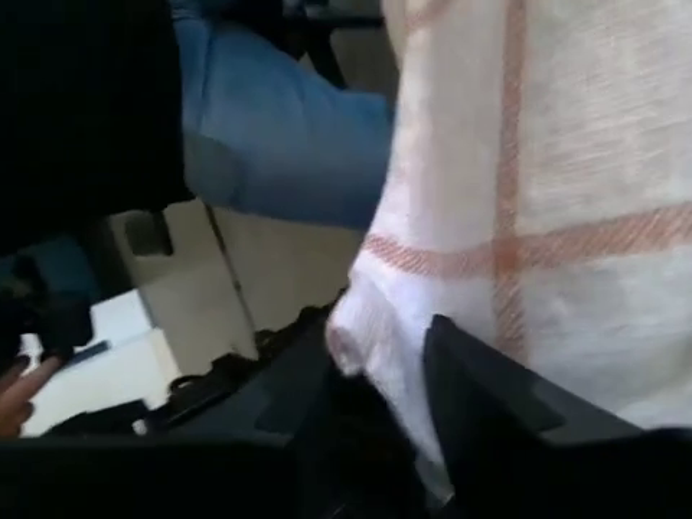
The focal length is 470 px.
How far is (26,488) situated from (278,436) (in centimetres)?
2.9

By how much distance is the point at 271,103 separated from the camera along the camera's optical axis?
1.796ft

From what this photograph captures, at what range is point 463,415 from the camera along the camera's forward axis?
8.2 centimetres

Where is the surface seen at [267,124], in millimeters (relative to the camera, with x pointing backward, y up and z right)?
(-549, 159, -93)

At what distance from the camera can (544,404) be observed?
0.065 metres

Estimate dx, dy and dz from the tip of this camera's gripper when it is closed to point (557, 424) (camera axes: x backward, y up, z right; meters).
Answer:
(0.049, -0.002, 0.018)

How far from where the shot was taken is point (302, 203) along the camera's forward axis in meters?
0.608

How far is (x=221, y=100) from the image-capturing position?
1.771 feet

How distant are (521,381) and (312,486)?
37mm

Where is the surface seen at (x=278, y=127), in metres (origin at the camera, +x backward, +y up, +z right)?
(-0.552, 0.157, -0.080)

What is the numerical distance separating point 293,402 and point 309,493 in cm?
1.7

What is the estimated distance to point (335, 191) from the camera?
0.592m

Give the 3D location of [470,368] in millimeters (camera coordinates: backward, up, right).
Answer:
(-79, -18, 21)

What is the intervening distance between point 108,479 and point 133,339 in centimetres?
378.9

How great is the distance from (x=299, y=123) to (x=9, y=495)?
0.553 meters

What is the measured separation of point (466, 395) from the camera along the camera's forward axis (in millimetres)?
80

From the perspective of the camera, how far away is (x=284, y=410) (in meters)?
0.063

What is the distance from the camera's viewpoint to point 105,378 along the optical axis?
3174mm
